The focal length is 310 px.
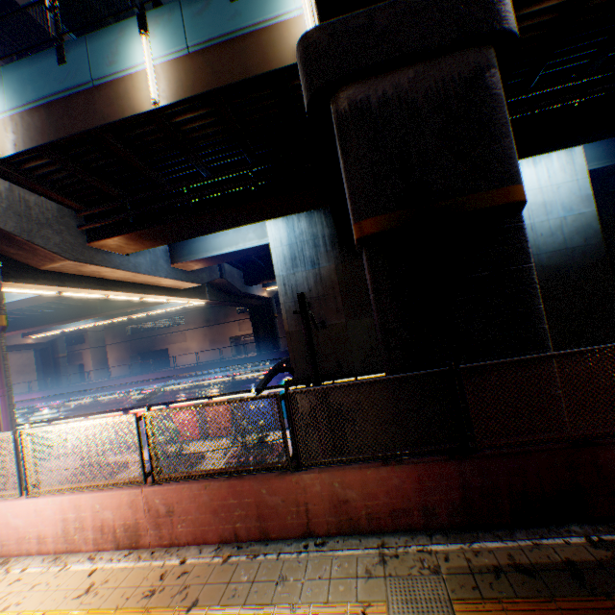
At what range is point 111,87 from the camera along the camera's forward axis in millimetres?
8109

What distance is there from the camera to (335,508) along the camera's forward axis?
4602 mm

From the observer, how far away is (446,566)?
12.4ft

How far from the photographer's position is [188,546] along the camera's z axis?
4.96 metres

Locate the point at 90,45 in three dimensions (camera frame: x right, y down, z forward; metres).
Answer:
(-5.78, -6.99, 8.20)

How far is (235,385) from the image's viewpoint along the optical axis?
29.2 metres

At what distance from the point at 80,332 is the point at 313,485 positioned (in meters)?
65.8

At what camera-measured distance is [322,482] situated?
4.64 meters

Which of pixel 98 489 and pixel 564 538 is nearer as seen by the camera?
pixel 564 538

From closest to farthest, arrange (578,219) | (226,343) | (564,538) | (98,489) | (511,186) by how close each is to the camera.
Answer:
(564,538), (98,489), (511,186), (578,219), (226,343)

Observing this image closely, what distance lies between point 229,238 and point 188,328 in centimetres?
3974

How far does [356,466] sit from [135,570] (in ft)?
12.3

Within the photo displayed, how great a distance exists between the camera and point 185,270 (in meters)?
18.9

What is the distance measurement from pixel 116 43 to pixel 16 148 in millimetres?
4013

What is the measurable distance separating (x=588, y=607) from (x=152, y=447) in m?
5.77

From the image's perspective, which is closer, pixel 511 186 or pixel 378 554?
pixel 378 554

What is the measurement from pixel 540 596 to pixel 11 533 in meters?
8.22

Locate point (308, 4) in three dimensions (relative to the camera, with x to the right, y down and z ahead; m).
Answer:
(0.03, -7.08, 7.18)

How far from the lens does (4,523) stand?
559 centimetres

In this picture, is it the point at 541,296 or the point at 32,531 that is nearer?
the point at 32,531

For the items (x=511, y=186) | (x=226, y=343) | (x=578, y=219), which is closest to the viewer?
(x=511, y=186)

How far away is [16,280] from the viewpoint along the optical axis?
419 inches

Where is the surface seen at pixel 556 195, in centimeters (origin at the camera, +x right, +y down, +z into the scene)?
(1152, -517, 1421)
